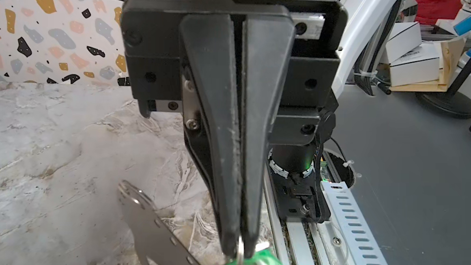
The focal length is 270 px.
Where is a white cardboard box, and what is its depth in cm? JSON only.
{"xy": [416, 67], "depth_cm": 63.5}
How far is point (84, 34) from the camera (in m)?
0.641
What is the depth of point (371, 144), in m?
0.511
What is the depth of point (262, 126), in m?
0.094
